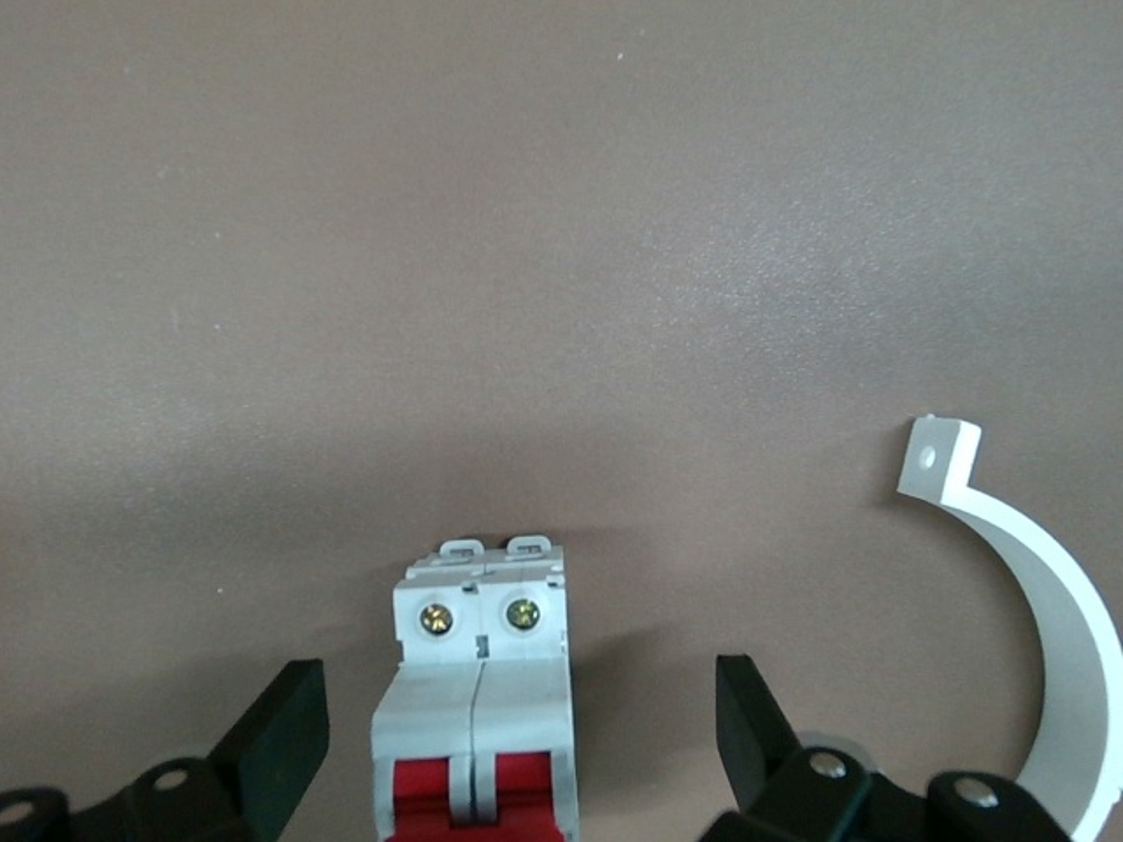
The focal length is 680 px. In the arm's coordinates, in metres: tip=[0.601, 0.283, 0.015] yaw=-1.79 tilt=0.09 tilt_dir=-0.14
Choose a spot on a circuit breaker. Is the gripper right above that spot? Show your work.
Circuit breaker: at (476, 704)
Going straight down, the gripper lands at: (520, 670)
Error right in the picture ≈ -0.006 m
Error up in the picture ≈ 0.009 m, ignoring height (the point only appears below the landing spot because of the viewpoint)
Picture right, in the arm's axes = (cos(yaw), sin(yaw)) = (cos(-1.79), sin(-1.79)) = (-0.217, -0.976)
Picture up, in the arm's axes = (-sin(yaw), cos(yaw)) = (0.976, -0.217)
Move = error right × picture right + error up × picture up = -0.006 × (-0.217, -0.976) + 0.009 × (0.976, -0.217) = (0.010, 0.004) m
Goal = tip + move = (0.601, 0.283) + (0.010, 0.004) = (0.611, 0.287) m
Length of the move = √(0.010² + 0.004²) = 0.011 m
Lined up (within 0.02 m)? 0.011 < 0.02, so yes
